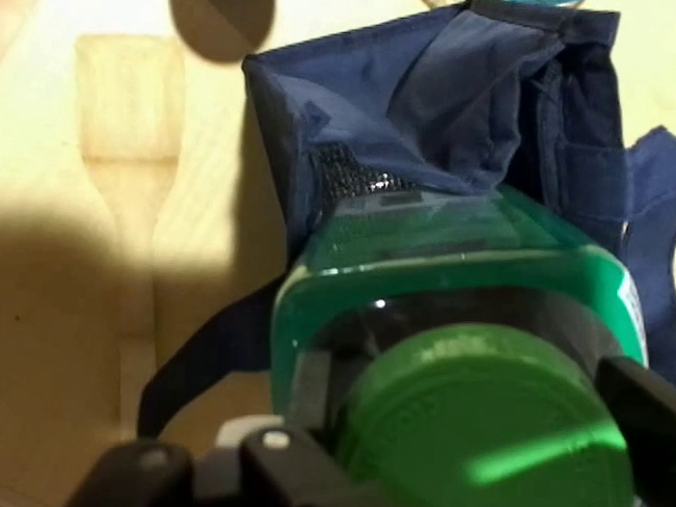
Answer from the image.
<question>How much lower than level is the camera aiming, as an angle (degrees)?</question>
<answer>68</answer>
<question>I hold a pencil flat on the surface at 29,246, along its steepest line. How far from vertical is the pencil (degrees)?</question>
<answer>90</answer>
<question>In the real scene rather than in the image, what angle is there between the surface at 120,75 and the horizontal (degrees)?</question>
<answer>4</answer>
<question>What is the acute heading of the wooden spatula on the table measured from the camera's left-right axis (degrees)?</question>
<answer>83</answer>
